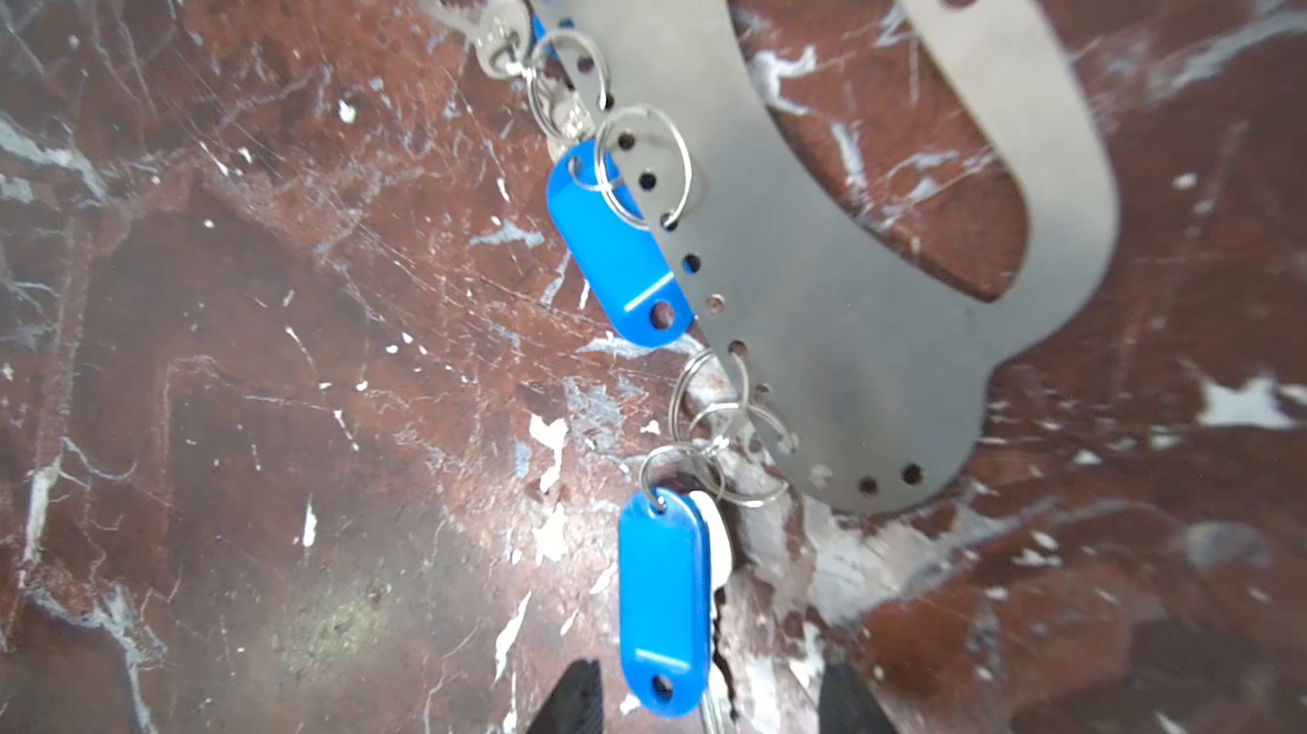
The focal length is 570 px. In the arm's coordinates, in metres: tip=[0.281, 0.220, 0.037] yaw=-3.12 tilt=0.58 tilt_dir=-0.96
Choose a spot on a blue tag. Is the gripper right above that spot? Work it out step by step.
Blue tag: at (664, 560)
Going straight down, the gripper lands at: (749, 606)
Gap right in the image: about -0.018 m
Gap up in the image: about 0.010 m
Image right, in the arm's axes = (cos(yaw), sin(yaw)) = (cos(-3.12), sin(-3.12)) = (-1.000, -0.022)
Image up, in the arm's axes = (-sin(yaw), cos(yaw)) = (0.022, -1.000)
Move = gap right * image right + gap up * image up = -0.018 * (-1.000, -0.022) + 0.010 * (0.022, -1.000) = (0.018, -0.010) m
Goal = tip + move = (0.281, 0.220) + (0.018, -0.010) = (0.299, 0.210) m
Distance to move = sqrt(0.018^2 + (-0.010)^2) = 0.021 m
Lined up (within 0.02 m)? 0.021 >= 0.02, so no
